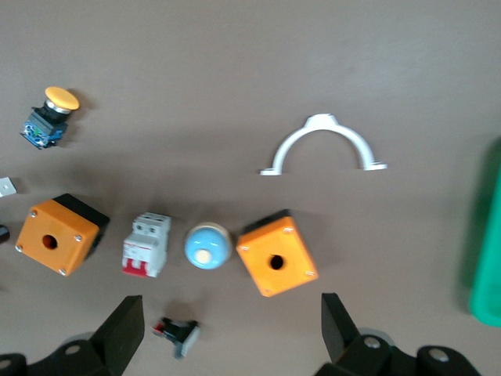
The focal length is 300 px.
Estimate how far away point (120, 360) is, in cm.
12.3
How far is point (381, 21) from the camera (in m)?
0.348
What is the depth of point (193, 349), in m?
0.499
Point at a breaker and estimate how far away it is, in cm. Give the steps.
Pixel: (145, 247)
Opposite edges: (142, 276), (149, 213)
Size in pixels = sqrt((149 - 142)^2 + (276 - 213)^2) = 63 px
True size ≈ 8.7 cm
Distance = focal length * true size / size in pixels = 300 * 8.7 / 63 = 41.4 cm
